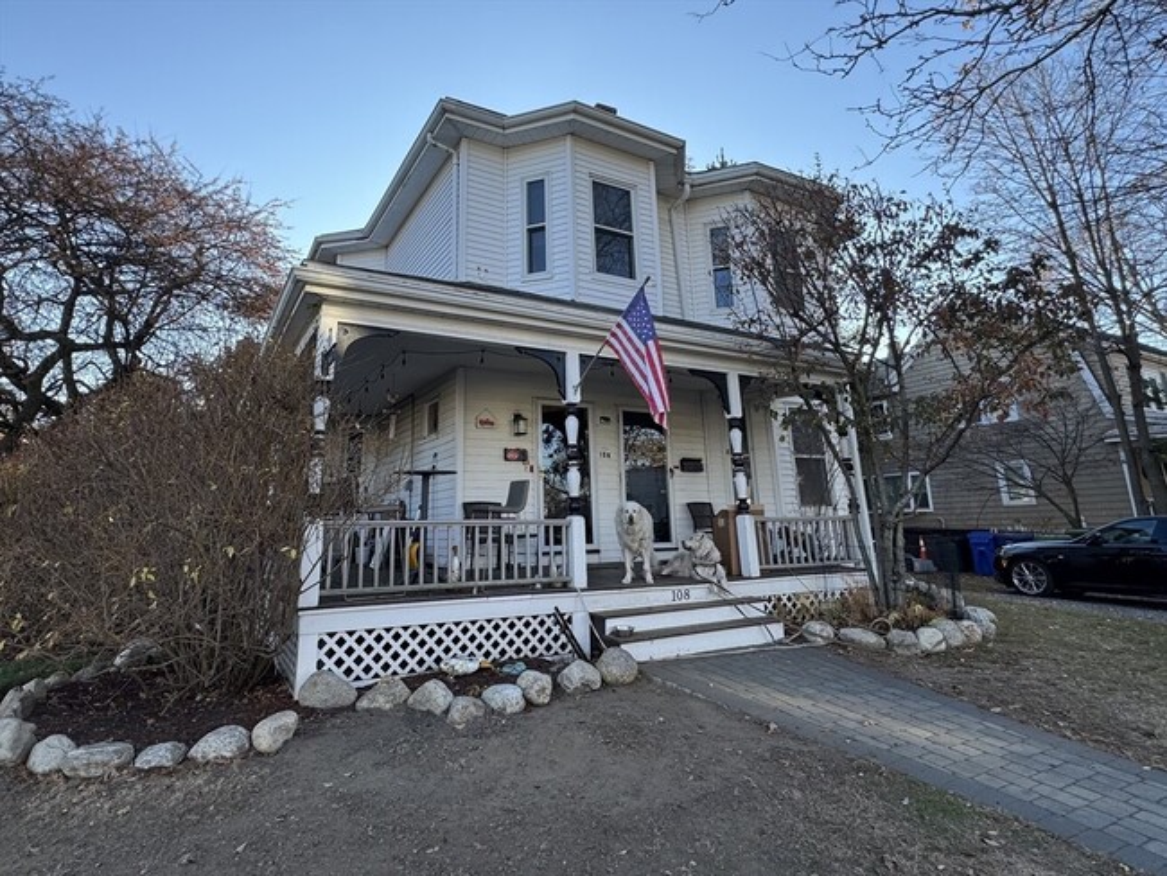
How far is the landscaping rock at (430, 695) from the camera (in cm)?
435.7
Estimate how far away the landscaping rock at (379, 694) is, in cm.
443.8
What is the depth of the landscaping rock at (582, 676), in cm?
478.1
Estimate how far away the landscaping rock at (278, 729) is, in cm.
376.4
